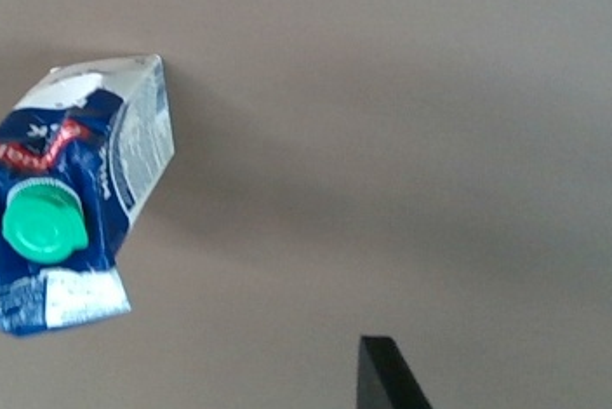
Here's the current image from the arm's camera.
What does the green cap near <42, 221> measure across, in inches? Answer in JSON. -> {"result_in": 1.3}
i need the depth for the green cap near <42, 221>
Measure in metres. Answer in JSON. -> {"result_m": 0.265}
